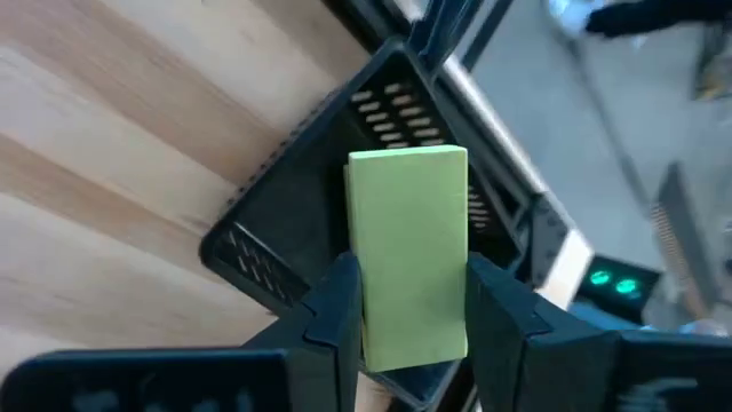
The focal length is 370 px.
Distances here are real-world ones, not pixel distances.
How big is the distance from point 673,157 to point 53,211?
3.35 m

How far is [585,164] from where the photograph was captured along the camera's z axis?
2.00 metres

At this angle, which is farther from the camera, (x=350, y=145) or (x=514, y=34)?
(x=514, y=34)

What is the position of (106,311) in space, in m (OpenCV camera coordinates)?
(-0.111, 0.044, 0.154)

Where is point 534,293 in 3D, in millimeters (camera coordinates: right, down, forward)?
(34, 18, 78)

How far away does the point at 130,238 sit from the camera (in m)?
0.15

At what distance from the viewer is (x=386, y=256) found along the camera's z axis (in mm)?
98

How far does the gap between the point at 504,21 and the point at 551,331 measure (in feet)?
5.34

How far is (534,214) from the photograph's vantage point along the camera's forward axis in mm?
285

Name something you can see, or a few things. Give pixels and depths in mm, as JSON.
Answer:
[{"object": "black basket", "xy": [291, 234], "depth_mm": 194}, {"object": "light green block", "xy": [408, 258], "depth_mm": 99}]

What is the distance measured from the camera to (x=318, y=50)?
18.5cm

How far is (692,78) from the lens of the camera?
259.0 cm

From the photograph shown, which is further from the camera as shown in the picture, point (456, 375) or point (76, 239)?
point (456, 375)

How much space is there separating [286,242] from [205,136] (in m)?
0.06

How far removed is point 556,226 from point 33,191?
1.066ft

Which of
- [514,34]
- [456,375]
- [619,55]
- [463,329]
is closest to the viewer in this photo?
[463,329]

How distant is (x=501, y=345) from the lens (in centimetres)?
6.7

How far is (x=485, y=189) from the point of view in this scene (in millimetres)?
194
